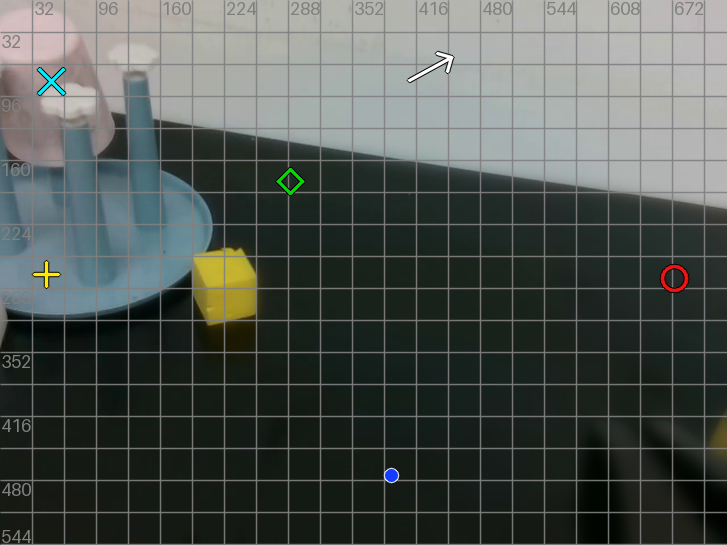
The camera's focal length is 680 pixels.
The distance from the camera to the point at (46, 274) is 38.1 centimeters.
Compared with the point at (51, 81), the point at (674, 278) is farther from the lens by 13.8 centimeters.
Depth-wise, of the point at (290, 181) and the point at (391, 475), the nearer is the point at (391, 475).
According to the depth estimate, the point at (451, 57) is 50.2 centimeters from the camera.
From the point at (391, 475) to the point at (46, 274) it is 21.8 centimeters.
